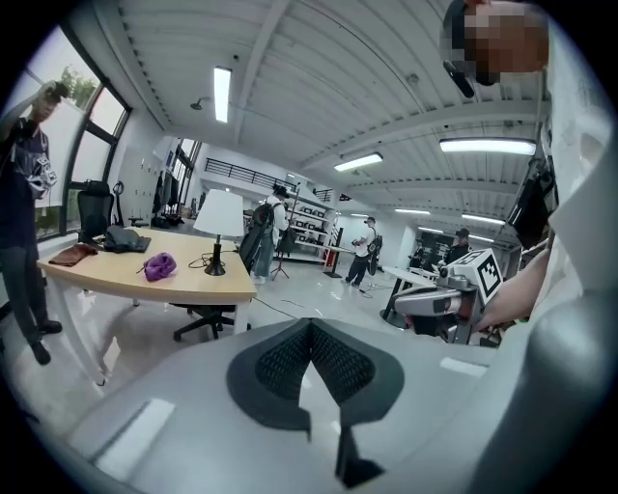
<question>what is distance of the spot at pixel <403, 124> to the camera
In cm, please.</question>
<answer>About 144.3 centimeters</answer>
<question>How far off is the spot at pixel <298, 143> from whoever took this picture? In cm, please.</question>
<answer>About 293.8 centimeters</answer>
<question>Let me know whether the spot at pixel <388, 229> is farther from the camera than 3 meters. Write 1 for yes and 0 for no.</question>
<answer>1</answer>
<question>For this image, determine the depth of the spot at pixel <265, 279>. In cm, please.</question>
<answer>About 237.1 centimeters</answer>
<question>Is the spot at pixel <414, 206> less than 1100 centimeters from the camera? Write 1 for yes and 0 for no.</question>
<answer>1</answer>
